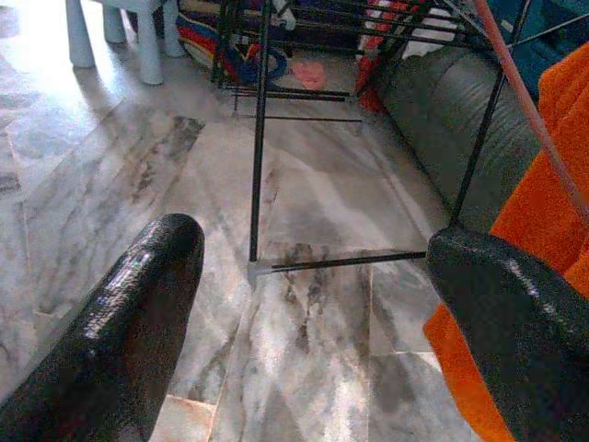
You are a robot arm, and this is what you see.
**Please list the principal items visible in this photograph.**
Metal rack, sofa, hanging cloth, light-coloured furniture legs, fabrics, tiled floor, gripper fingers

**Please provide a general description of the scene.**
The photograph shows an indoor area with a marbled tile floor, viewed from between two dark gripper fingers. A thin-framed rack stands in the middle, with a sofa and a hanging cloth to the right. Assorted fabrics and the legs of a piece of furniture are visible in the background.

**Which of these two is further from the camera: the grey sofa at 442,110, the surface at 32,309? Return JSON.**
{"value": "grey sofa at 442,110"}

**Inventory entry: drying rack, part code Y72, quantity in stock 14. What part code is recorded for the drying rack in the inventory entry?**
Y72

**The surface at 152,406 closer than the surface at 201,183? Return JSON.**
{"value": true}

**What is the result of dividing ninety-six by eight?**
Twelve

**Could you check which is nearer to the camera, the surface at 121,87 or the surface at 260,66? Return JSON.**
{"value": "surface at 260,66"}

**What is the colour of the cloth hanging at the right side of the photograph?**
The cloth is orange.

**Is the surface at 224,66 or the surface at 445,297 the nearer one? Return JSON.**
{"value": "surface at 445,297"}

